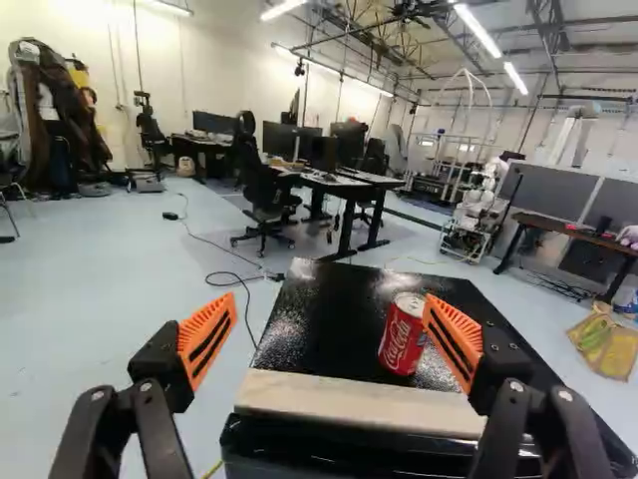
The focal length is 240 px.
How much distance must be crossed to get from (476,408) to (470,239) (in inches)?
124.33

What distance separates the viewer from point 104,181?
3405 mm

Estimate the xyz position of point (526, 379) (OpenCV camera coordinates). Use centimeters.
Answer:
(9.3, 6.1, 11.0)

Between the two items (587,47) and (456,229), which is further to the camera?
(587,47)

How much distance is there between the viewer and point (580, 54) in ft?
15.965

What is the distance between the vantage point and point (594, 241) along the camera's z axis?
207.0cm

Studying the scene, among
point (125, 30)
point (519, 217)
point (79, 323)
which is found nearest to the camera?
point (79, 323)

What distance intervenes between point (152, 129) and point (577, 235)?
6.744 m

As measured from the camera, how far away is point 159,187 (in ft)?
12.540

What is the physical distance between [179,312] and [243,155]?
1321 millimetres

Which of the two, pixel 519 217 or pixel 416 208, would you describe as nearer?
pixel 519 217

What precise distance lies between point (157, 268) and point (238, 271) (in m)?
0.611

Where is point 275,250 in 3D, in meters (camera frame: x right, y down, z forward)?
(-0.540, 0.010, 2.451)

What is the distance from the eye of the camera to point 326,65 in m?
5.894

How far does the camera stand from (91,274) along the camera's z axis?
1.671 meters

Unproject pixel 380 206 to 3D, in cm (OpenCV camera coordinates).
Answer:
(59.5, -50.1, 272.0)

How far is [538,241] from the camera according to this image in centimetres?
276.8

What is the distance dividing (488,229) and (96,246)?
3956 millimetres

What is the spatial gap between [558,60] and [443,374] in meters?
8.665

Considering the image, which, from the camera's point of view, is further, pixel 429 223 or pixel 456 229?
pixel 429 223

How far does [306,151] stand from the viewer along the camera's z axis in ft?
9.238

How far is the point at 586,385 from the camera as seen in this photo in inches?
53.71

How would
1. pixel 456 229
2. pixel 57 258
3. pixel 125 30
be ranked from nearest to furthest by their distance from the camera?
pixel 57 258, pixel 456 229, pixel 125 30
